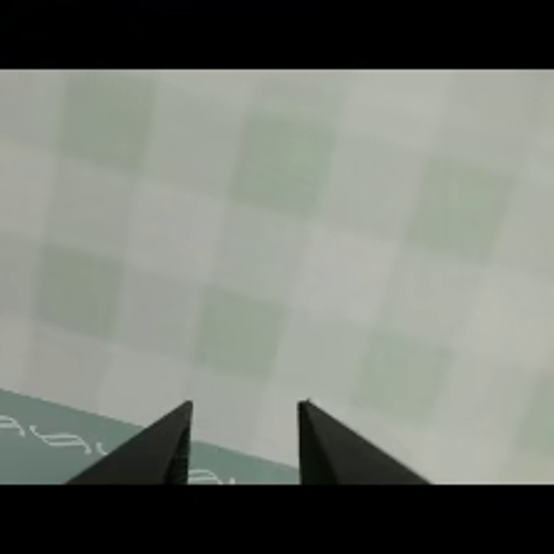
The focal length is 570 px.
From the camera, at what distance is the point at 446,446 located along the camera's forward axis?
273 millimetres

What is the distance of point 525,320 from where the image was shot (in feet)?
0.836

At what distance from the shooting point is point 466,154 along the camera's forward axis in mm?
239

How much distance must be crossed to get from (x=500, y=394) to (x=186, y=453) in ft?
0.535

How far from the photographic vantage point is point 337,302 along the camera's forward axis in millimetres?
260

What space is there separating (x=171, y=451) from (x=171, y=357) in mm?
121

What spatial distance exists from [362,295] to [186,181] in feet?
0.309

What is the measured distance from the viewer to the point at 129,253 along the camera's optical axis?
0.262 meters

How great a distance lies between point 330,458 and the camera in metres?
0.151

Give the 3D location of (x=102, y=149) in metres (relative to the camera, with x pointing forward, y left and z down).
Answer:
(0.251, 0.061, -0.070)

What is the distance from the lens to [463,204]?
0.244 metres

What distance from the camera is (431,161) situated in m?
0.241

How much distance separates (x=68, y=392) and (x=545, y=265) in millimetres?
230

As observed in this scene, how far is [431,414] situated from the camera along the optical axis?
10.63 inches

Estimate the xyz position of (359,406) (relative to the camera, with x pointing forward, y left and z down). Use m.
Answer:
(0.272, -0.057, 0.047)

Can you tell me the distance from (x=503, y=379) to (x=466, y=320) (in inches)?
1.34

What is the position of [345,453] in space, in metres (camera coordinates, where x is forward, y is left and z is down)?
(0.149, -0.027, 0.038)
